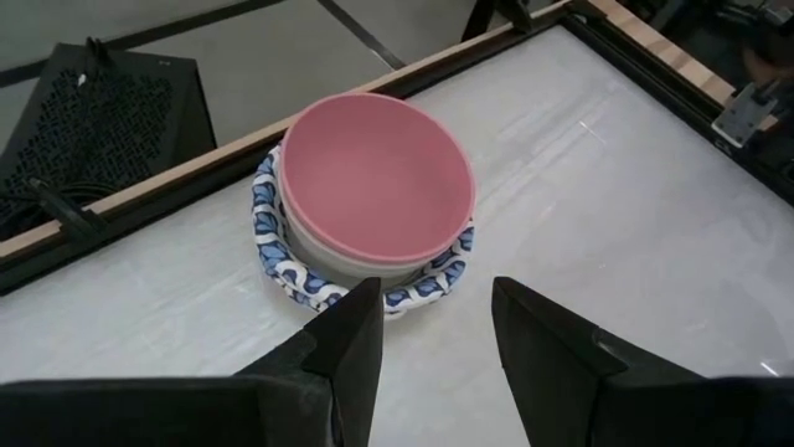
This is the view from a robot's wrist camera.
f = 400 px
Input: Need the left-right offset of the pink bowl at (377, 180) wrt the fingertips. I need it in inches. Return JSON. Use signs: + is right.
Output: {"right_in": -1.2}
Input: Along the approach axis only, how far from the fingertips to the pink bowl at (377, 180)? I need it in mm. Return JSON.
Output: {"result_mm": 229}
